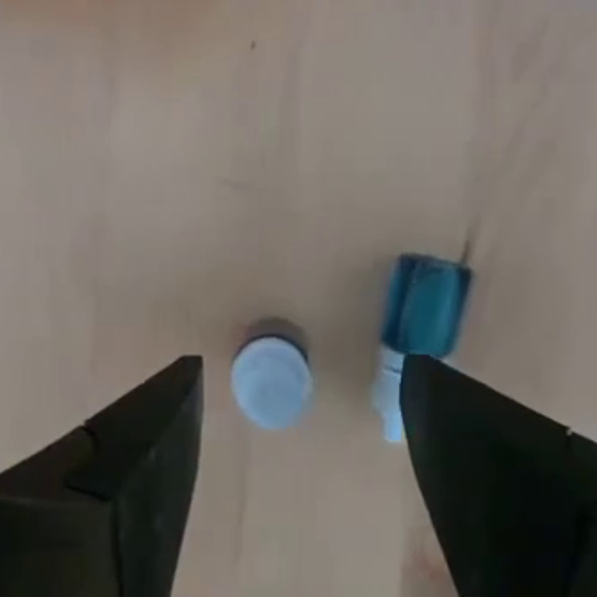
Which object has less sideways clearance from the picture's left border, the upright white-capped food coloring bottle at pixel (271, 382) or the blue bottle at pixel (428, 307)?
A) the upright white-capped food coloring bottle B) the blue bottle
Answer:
A
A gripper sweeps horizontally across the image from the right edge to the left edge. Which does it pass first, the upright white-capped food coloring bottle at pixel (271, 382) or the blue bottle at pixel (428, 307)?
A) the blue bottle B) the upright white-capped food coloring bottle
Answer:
A
